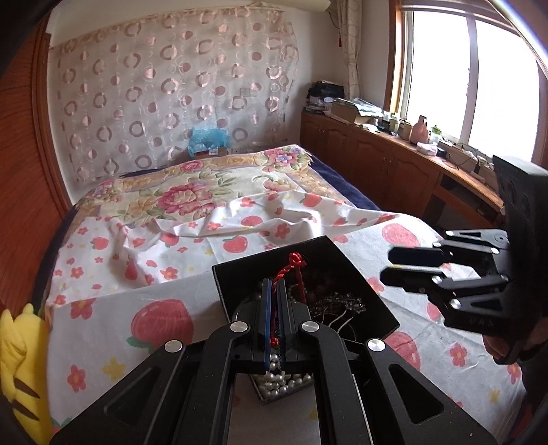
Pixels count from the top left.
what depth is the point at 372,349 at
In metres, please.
about 0.06 m
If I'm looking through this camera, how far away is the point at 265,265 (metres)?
about 0.21 m
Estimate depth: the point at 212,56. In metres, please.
about 1.26 m
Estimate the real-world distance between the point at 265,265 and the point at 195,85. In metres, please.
about 1.87 m
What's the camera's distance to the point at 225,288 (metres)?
about 0.20 m
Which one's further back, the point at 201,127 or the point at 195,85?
the point at 201,127
